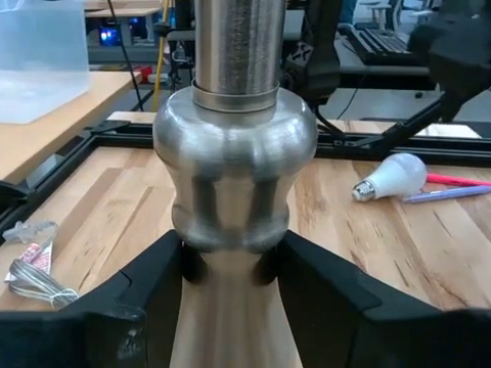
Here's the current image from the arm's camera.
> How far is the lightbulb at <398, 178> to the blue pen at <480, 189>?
roughly 13.6 cm
